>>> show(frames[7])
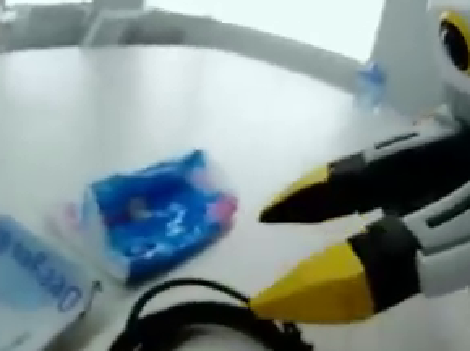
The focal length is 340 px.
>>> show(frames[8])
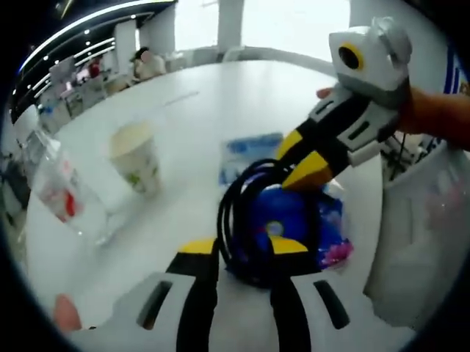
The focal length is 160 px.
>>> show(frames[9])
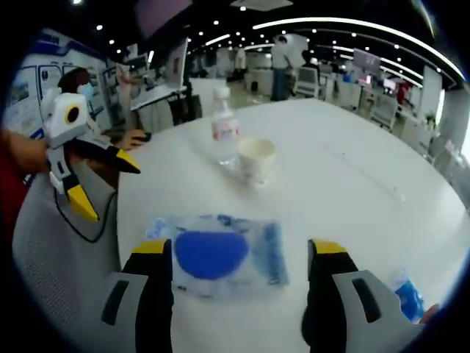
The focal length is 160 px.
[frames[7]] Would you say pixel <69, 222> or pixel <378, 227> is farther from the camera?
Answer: pixel <69, 222>
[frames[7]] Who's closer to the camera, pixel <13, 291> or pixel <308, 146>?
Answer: pixel <13, 291>
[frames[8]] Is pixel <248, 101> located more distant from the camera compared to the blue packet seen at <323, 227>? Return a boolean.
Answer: True
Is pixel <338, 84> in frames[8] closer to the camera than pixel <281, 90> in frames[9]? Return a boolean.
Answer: True
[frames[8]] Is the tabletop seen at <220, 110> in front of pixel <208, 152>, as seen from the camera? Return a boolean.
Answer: False
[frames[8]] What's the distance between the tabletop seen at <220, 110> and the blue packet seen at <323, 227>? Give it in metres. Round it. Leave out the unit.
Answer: 0.33
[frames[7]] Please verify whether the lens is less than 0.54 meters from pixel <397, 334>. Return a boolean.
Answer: True
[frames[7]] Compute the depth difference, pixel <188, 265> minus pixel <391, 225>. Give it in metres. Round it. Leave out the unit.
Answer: 0.11
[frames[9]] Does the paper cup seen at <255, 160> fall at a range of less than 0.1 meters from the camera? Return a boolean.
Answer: False
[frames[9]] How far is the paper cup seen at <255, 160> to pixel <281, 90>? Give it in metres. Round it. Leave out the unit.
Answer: 3.63
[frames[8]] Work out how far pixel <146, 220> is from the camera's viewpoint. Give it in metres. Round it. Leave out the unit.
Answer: 0.16
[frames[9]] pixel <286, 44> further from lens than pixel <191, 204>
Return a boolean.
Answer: True
